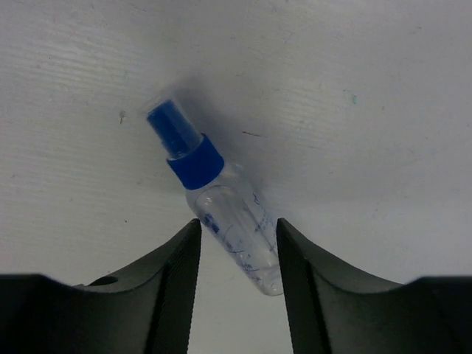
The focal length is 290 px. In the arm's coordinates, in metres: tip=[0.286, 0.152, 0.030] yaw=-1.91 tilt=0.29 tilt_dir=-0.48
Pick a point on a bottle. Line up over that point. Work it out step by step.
Bottle: at (222, 198)
Where the gripper would land: (239, 216)
Offset right in the image ≈ -0.008 m
Offset up in the image ≈ 0.015 m
Image right, in the arm's axes = (cos(yaw), sin(yaw)) = (cos(-1.91), sin(-1.91)) = (-0.333, -0.943)
Image up, in the arm's axes = (-sin(yaw), cos(yaw)) = (0.943, -0.333)
Move = offset right * image right + offset up * image up = -0.008 * (-0.333, -0.943) + 0.015 * (0.943, -0.333) = (0.017, 0.003) m
Target = tip + move = (0.286, 0.152) + (0.017, 0.003) = (0.303, 0.155) m
Length of the move = sqrt(0.017^2 + 0.003^2) = 0.017 m
Lined up already (within 0.02 m)? 0.017 < 0.02, so yes
